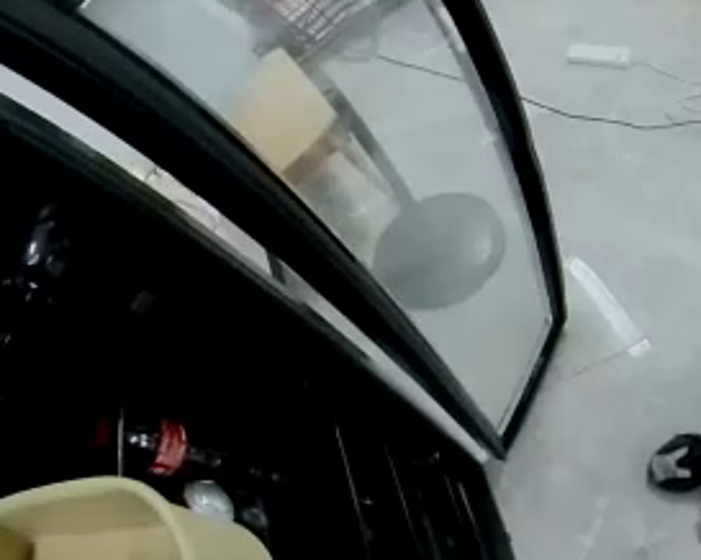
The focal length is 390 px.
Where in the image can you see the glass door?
(371,109)

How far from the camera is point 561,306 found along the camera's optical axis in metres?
0.901

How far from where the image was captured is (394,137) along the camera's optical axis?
1.359 feet

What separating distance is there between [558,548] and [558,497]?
0.371ft

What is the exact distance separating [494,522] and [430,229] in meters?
0.652

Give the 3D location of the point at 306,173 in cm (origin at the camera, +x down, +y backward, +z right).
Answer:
(-8.5, -32.1, -3.2)

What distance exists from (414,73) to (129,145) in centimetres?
32.5

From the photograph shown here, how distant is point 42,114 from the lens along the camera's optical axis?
174 mm

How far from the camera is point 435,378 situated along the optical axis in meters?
0.463

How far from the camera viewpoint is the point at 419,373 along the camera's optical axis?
0.448m

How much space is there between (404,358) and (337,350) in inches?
2.95

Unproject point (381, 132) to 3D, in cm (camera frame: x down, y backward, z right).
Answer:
(-14.3, -39.8, 3.2)

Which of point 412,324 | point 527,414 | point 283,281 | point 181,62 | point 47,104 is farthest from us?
point 527,414

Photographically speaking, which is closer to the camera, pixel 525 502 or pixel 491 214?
pixel 491 214

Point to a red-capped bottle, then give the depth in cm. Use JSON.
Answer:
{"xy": [163, 448], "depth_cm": 31.7}

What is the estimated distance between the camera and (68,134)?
0.188 metres

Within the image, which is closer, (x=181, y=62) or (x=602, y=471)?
(x=181, y=62)

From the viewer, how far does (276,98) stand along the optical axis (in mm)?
293

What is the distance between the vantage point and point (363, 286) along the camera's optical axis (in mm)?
321
